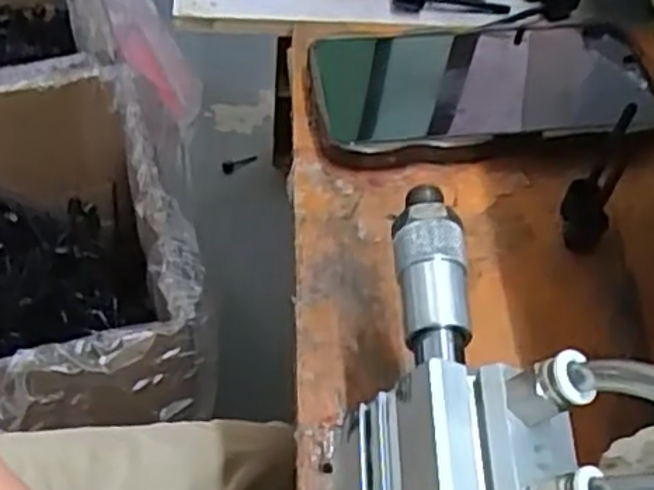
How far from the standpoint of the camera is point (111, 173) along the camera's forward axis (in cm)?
84.5

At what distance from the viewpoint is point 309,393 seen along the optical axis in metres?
0.32

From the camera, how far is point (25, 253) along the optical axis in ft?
2.68

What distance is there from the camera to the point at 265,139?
1.38 meters

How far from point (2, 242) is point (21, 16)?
0.38 meters

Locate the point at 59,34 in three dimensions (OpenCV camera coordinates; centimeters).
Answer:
(-35.3, -27.0, 107.5)

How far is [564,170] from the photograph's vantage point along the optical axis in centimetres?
38.9

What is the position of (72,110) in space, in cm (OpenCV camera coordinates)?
(-24.8, -12.7, 78.5)

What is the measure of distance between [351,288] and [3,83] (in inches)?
21.98

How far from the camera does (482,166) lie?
0.39 m

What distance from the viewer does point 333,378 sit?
0.32 meters

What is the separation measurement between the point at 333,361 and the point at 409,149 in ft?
0.37

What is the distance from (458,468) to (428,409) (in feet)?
0.06

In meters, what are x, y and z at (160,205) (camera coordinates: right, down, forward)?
(-0.147, -0.032, 0.705)

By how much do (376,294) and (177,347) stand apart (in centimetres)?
32.1

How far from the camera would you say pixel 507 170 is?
0.39 meters

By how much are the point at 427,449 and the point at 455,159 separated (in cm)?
19.4

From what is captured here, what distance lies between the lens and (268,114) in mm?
1399
